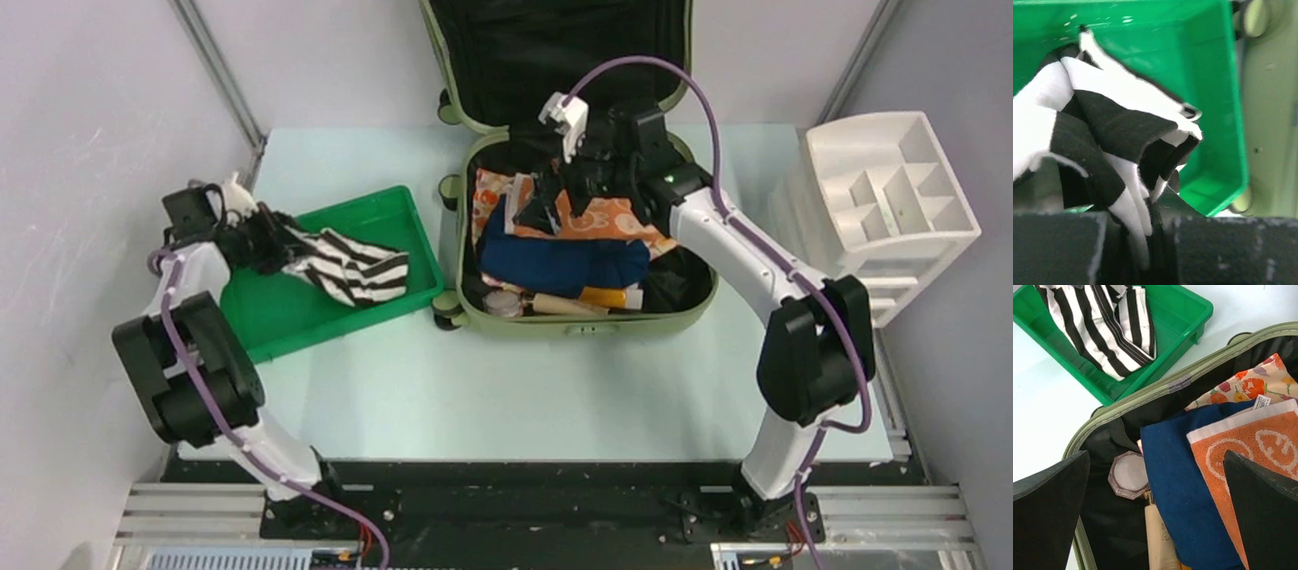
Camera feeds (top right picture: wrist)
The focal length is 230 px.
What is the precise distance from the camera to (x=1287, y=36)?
307 mm

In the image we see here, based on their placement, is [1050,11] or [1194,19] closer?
[1050,11]

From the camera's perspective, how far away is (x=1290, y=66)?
0.993ft

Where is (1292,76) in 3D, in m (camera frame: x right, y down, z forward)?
(0.175, -0.084, 0.300)

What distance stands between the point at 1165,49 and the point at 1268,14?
161mm

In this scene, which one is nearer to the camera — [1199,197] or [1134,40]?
[1134,40]

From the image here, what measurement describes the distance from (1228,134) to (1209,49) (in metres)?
0.108

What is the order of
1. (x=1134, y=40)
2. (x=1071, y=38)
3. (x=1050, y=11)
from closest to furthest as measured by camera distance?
1. (x=1050, y=11)
2. (x=1071, y=38)
3. (x=1134, y=40)

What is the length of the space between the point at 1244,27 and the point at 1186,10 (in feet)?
0.316

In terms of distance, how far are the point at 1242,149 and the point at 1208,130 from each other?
51mm

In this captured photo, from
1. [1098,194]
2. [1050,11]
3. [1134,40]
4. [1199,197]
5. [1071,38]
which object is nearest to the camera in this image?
[1098,194]

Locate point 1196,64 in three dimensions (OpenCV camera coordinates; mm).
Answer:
(52, -100, 298)

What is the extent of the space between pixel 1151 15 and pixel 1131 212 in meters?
0.232

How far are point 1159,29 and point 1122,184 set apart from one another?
0.249 metres

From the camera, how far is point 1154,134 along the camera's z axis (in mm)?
80

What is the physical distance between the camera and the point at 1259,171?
0.340 metres

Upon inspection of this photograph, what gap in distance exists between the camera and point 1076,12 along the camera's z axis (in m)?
0.175

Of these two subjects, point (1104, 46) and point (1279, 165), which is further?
point (1279, 165)

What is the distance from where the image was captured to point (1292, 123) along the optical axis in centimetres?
29.8

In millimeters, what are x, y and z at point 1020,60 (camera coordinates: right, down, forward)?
(-113, -69, 188)

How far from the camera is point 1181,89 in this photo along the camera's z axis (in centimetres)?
30.6

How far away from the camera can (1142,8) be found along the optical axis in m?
0.215

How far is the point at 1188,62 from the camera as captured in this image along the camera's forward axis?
0.302 metres
